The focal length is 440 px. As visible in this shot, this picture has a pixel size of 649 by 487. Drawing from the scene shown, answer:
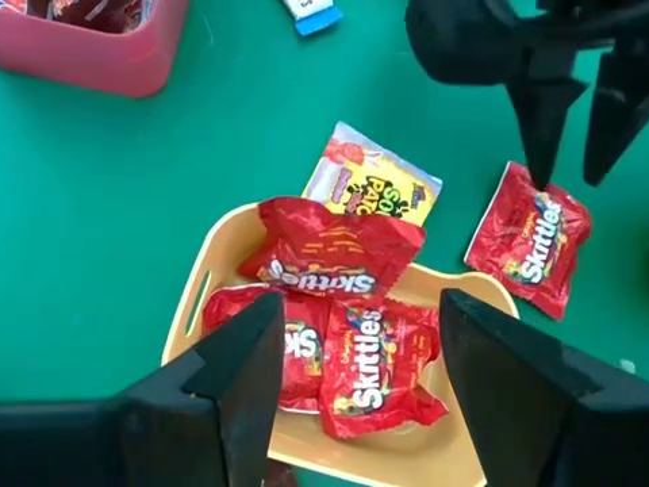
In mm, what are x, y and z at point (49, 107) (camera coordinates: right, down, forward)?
(-166, -82, 258)

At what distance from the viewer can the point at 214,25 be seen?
11.45 inches

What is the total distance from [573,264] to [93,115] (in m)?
0.317

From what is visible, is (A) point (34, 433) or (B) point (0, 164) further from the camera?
(B) point (0, 164)

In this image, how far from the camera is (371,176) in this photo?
0.273m

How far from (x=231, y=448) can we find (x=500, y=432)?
4.7 cm

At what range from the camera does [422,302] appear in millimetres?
253

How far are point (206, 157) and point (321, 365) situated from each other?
0.141 m

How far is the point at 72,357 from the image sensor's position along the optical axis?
227 millimetres

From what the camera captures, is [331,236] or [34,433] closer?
[34,433]

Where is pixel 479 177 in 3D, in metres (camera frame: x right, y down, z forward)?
(0.104, -0.044, 0.295)

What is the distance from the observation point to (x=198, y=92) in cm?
27.7

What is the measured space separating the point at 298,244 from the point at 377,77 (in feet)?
0.515

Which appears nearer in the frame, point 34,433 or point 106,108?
point 34,433

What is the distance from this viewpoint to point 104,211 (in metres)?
0.249

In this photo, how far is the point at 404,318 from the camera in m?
0.249

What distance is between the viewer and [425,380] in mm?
247
